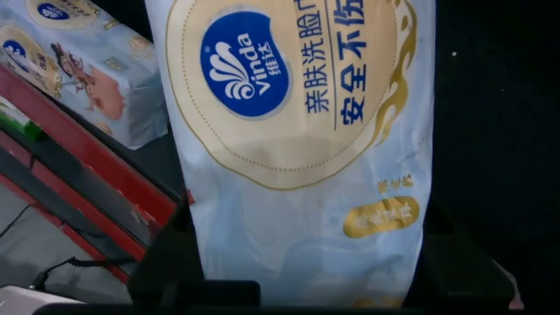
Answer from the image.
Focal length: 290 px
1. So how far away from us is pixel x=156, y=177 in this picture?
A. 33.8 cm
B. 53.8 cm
A. 33.8 cm
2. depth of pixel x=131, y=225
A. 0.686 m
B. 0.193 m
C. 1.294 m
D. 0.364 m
A. 0.686 m
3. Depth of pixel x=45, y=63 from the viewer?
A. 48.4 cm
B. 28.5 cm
B. 28.5 cm
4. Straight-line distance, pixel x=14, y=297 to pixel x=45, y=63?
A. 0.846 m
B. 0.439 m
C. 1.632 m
A. 0.846 m
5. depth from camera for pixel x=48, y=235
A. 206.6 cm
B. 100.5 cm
B. 100.5 cm
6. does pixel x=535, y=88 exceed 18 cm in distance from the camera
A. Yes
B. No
A. Yes
